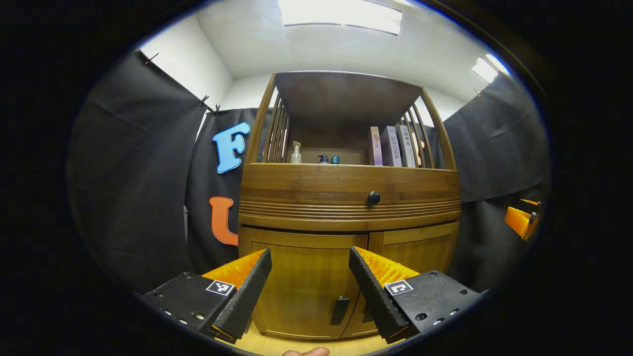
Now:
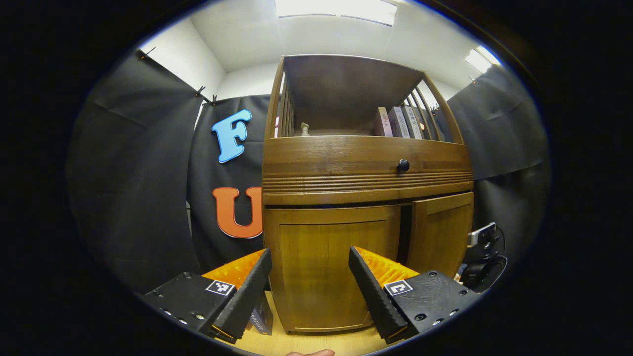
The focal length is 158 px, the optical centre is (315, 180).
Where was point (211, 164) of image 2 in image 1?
[210, 174]
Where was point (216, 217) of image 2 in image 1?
[211, 224]
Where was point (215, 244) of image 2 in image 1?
[209, 249]
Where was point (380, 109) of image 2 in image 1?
[372, 128]
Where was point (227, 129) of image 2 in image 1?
[226, 141]
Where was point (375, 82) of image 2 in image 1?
[369, 100]
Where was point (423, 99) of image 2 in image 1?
[419, 118]
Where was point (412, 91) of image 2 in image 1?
[409, 108]
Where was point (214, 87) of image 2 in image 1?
[220, 95]
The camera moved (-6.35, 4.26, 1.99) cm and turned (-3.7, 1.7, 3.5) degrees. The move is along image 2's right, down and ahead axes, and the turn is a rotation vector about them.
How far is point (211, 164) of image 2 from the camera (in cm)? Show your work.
In image 1: (210, 174)
Lens distortion: too large to triangulate
Depth by eye ≈ 66.2 cm
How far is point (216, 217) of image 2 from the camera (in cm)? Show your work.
In image 1: (211, 224)
Lens distortion: too large to triangulate
Depth by eye ≈ 62.7 cm
